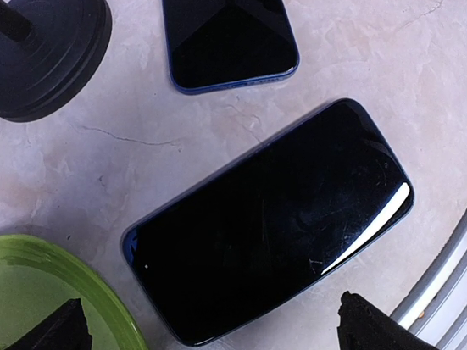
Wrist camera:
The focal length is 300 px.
Input: Say how far the tool tip is from the phone at (271, 224). In centimetres, please. Just the number.
Output: 6.0
Input: teleop check: sideways distance from claw to the green plate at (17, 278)? In centimetres, please. Just the number. Count left as positive.
Output: 11.8
Input: Along the gripper's pointing direction, how far is the fingertip plane from the green plate? In centimetres, please. Just the number.
Output: 4.3
